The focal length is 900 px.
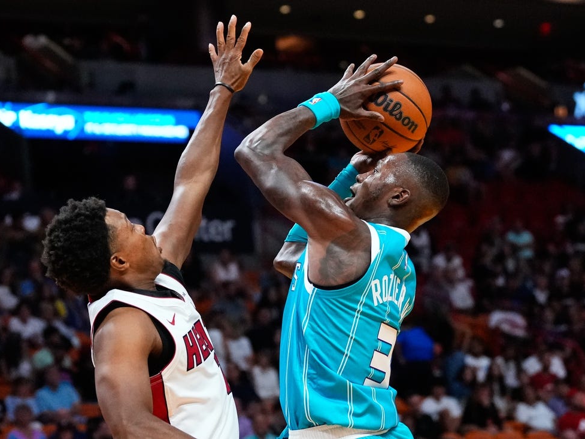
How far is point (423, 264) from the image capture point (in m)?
14.1

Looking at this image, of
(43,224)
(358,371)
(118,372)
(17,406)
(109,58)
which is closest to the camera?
(118,372)

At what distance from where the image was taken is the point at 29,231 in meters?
12.0

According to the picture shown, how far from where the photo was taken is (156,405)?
304 cm

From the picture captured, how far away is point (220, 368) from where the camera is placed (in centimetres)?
335

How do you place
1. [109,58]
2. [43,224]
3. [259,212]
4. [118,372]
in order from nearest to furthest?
[118,372] → [43,224] → [259,212] → [109,58]

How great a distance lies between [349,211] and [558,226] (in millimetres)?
14126

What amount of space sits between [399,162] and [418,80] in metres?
0.50

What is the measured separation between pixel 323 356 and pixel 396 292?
0.41 m

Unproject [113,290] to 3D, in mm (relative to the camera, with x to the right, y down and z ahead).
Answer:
(-615, 245, 3092)

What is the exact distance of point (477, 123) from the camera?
18.4 metres

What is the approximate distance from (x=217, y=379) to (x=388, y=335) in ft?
2.33

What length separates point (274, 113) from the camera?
1665cm

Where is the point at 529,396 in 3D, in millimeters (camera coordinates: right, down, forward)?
(2914, 2176, 11129)

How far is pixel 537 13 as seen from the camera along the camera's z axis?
2156cm

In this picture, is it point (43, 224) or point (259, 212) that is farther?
point (259, 212)

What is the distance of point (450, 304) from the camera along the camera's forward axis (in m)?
13.5

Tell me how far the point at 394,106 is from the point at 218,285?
8.71m

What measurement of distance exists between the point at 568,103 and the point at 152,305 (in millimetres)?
18918

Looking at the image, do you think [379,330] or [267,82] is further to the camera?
[267,82]

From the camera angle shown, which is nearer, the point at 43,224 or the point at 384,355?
the point at 384,355

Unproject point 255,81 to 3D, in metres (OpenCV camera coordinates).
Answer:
(-0.74, -2.80, 18.34)

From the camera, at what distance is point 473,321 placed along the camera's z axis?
13.2 m
